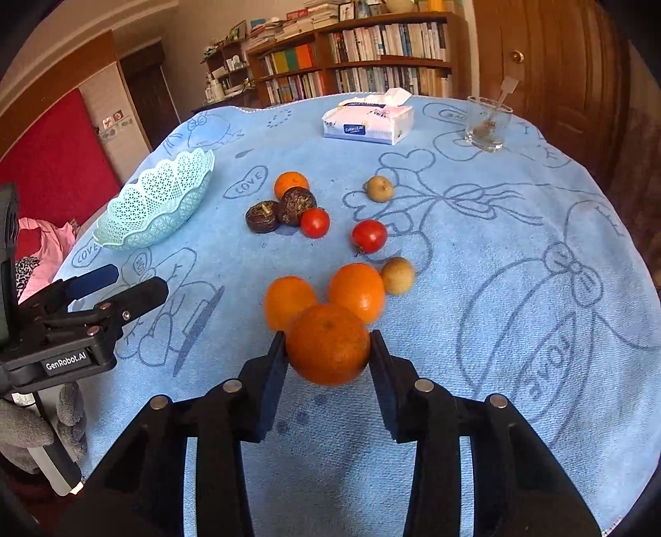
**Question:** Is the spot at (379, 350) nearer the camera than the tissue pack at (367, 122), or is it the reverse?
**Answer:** The spot at (379, 350).

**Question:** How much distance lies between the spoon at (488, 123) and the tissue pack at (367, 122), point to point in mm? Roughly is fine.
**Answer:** Around 183 mm.

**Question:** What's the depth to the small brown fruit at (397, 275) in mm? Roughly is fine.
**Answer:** Around 167 mm.

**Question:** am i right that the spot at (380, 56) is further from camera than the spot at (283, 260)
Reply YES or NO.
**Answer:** YES.

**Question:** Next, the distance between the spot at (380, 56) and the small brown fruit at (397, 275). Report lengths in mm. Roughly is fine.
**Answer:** Around 1415 mm.

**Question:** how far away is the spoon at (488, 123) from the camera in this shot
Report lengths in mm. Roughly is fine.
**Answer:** Around 268 mm.

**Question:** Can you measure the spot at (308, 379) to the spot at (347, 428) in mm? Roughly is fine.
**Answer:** Around 46 mm.

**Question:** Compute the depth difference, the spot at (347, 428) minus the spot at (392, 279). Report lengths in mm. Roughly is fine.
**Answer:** Around -45 mm.

